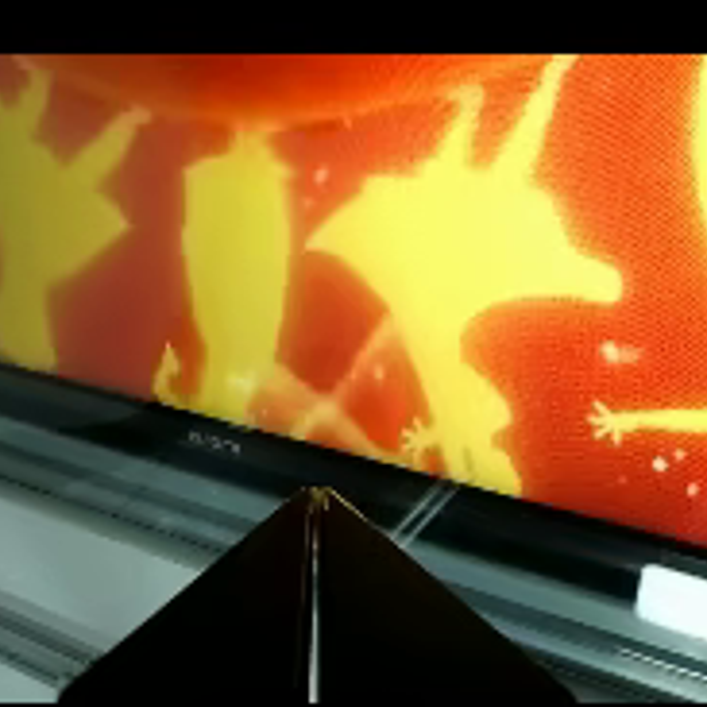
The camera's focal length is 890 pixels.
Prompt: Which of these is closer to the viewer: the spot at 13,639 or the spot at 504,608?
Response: The spot at 504,608.

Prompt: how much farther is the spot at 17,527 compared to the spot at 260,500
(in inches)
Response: 3.5 in.

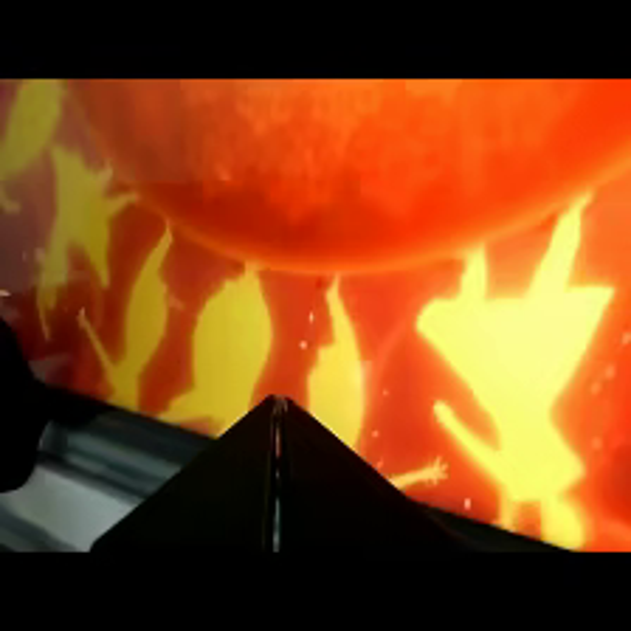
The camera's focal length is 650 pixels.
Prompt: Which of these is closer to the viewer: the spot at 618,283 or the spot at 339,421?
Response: The spot at 618,283.

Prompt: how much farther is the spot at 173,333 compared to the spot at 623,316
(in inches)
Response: 6.8 in.

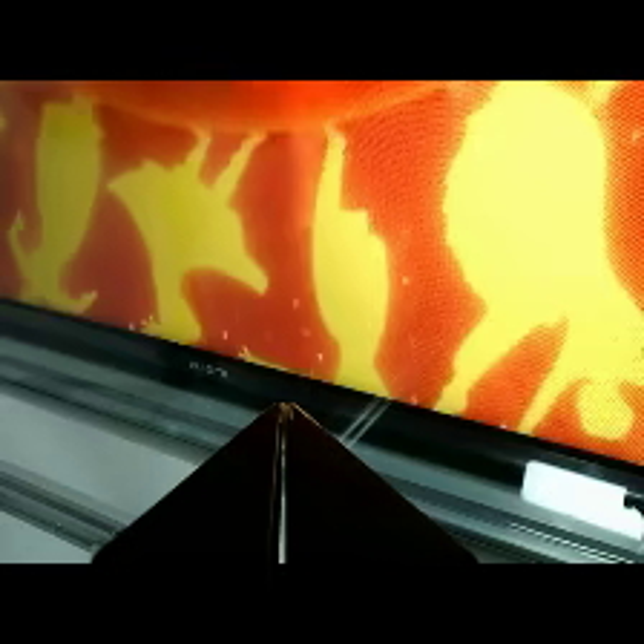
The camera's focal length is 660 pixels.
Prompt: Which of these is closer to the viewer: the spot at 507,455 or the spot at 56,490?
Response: The spot at 507,455.

